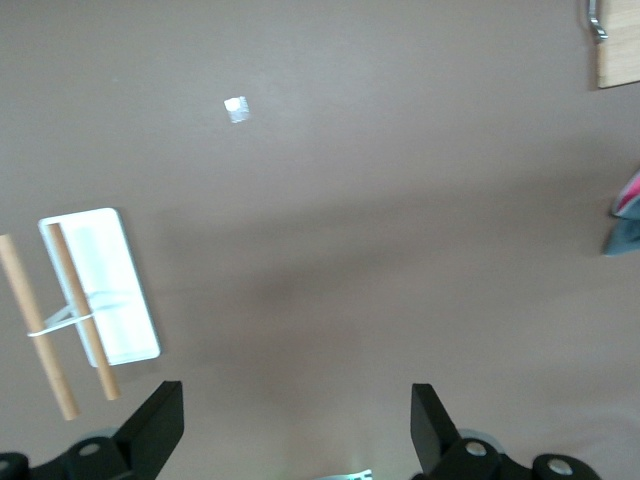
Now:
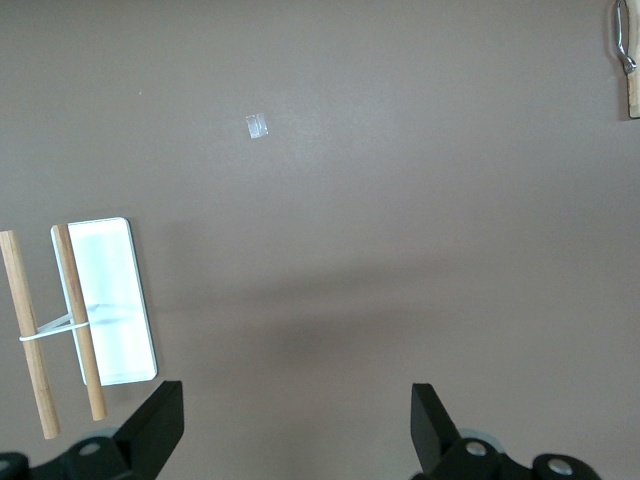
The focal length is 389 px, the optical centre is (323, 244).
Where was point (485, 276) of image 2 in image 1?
[462, 244]
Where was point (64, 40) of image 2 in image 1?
[26, 25]
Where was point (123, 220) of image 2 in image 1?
[112, 210]
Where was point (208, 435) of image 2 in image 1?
[213, 402]
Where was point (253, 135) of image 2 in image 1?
[234, 119]
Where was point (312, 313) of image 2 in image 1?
[302, 287]
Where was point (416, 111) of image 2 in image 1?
[394, 88]
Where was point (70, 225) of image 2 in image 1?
[61, 220]
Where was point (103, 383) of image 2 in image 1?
[112, 363]
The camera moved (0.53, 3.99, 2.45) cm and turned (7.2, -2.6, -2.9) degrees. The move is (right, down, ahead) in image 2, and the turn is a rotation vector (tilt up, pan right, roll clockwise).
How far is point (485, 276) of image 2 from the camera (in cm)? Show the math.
In image 1: (462, 244)
Lens distortion: small
Corrected for the turn = (462, 244) rotated by (-7.2, 2.6, 2.9) degrees = (482, 301)
Parallax in y = 301 - 276 = 25 px
Pixels from centre = 301 - 244 = 57 px
Depth = (focal length * move down - pixels from centre * move ahead) / parallax = (389 * 3.99 - 57 * 2.45) / 25 = (1552.11 - 139.65) / 25 = 1412.46 / 25 = 56.5 cm
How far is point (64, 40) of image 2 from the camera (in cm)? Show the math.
In image 1: (26, 25)
Lens distortion: small
Corrected for the turn = (26, 25) rotated by (-7.2, 2.6, 2.9) degrees = (79, 78)
Parallax in y = 78 - 40 = 38 px
Pixels from centre = 78 - 244 = -166 px
Depth = (focal length * move down - pixels from centre * move ahead) / parallax = (389 * 3.99 - (-166) * 2.45) / 38 = (1552.11 - (-406.7)) / 38 = 1958.81 / 38 = 51.5 cm
